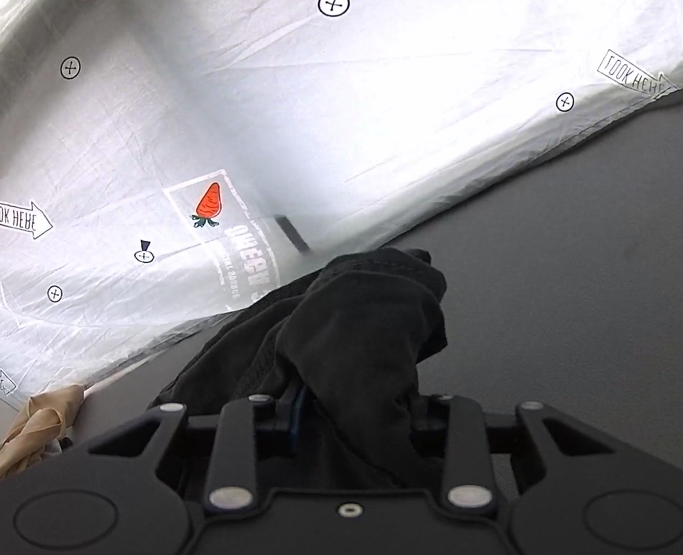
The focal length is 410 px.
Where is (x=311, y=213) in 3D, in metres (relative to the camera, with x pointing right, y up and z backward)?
(-0.037, 0.078, -0.495)

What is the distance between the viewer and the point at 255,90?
0.38m

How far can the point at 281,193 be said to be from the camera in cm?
46.9

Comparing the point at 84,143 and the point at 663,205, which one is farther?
the point at 84,143

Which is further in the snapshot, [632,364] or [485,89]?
[485,89]

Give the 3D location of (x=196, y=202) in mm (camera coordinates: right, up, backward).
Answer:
(-175, 90, -465)

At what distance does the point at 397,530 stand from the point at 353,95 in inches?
16.16

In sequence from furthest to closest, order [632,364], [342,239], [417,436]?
[342,239], [632,364], [417,436]

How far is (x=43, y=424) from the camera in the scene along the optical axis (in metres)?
0.46

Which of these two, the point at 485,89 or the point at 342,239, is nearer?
the point at 485,89

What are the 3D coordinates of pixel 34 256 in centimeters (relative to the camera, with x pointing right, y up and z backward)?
(-47.3, 3.2, -49.5)

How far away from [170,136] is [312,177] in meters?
0.17

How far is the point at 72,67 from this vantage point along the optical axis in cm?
34.6

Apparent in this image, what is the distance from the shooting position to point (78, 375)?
662mm

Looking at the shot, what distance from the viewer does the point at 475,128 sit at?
1.442 feet

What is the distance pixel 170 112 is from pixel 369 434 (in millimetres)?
415

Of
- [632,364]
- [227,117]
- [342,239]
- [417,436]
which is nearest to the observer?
[417,436]

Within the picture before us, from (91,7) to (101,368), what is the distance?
602 millimetres

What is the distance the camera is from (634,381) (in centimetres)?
22.8

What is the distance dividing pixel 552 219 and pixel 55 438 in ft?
2.41

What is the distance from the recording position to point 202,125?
1.322ft

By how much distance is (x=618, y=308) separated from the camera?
274 millimetres

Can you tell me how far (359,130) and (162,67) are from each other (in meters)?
0.23
